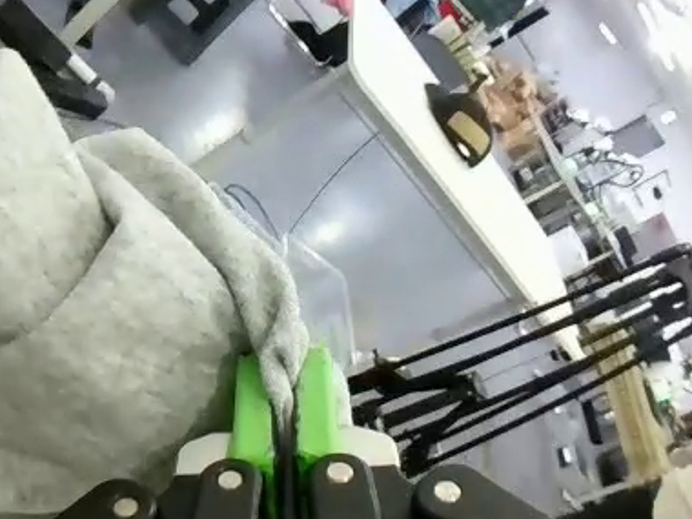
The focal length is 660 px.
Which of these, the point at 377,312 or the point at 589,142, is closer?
the point at 377,312

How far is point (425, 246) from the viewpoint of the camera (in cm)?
261.6

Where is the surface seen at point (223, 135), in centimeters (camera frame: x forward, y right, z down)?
(260.6, -49.5, -49.7)

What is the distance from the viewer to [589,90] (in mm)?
7140

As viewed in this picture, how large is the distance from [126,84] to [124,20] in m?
0.368

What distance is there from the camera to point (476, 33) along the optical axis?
22.325 ft

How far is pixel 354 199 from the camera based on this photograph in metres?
2.528

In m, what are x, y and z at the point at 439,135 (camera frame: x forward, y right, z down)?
(1.642, 0.238, -0.311)

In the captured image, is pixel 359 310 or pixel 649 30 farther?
pixel 649 30

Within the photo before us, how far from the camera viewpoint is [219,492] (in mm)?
101

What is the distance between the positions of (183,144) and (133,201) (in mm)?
2305

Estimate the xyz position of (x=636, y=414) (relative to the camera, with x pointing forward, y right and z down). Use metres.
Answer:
(4.290, 2.047, 1.106)

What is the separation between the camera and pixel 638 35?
6703 mm

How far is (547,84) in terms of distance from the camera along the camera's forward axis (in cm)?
704.3

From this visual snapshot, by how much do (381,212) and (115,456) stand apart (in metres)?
2.443

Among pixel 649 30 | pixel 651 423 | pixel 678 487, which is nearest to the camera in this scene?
pixel 678 487

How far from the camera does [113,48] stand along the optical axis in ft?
7.289

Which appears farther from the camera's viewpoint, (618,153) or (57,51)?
(618,153)

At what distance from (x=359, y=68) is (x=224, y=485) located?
1.290 m

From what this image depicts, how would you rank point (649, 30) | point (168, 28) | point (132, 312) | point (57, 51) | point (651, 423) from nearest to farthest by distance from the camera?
1. point (132, 312)
2. point (57, 51)
3. point (168, 28)
4. point (651, 423)
5. point (649, 30)

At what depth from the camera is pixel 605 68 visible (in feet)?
23.023

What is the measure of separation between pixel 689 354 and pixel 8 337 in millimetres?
7657

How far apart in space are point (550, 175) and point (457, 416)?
6.428 m
